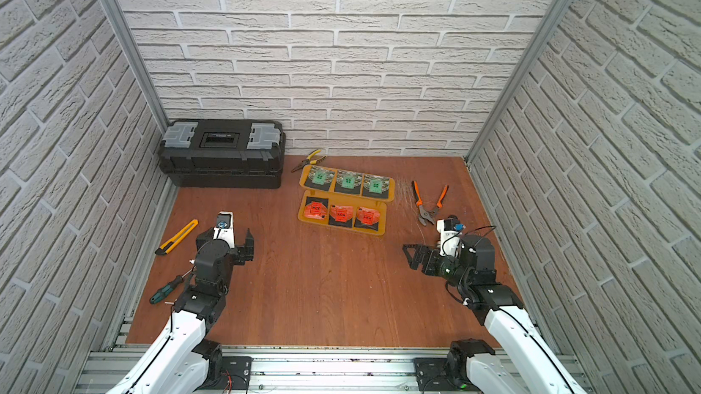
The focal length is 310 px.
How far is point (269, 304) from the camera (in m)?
0.873
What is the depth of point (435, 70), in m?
0.985
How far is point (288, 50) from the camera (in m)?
0.934
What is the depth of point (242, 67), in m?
0.977
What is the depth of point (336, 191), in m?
0.947
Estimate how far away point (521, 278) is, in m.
0.972
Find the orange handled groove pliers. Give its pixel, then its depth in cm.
(425, 216), 104.4 cm
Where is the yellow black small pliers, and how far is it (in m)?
(311, 159), 1.220 m
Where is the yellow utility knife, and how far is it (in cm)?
(185, 232), 99.8 cm
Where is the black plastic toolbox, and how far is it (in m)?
(231, 153), 1.009 m
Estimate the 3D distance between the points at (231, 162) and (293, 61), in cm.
37.6
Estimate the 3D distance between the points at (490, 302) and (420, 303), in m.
0.321
